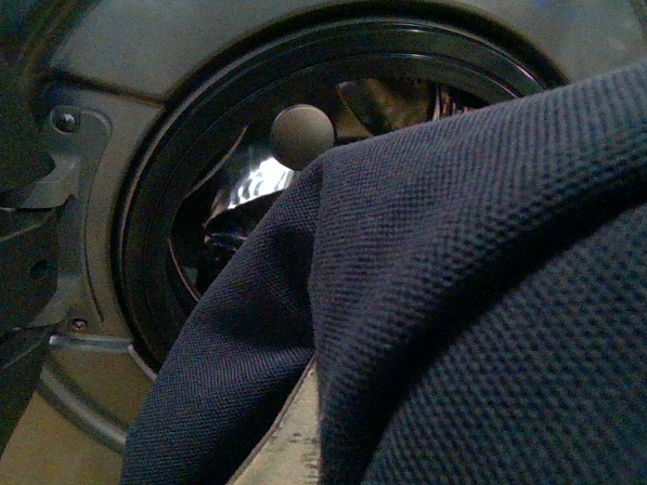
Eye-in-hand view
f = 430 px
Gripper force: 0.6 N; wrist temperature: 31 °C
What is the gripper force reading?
The gripper force reading is 0.6 N.
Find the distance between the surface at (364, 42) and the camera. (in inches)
around 10.5 inches
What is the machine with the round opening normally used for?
Washing or drying clothes
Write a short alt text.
Dark blue textured fabric hangs in front of an open front-loading machine with a metal drum.
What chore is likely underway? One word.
Laundry
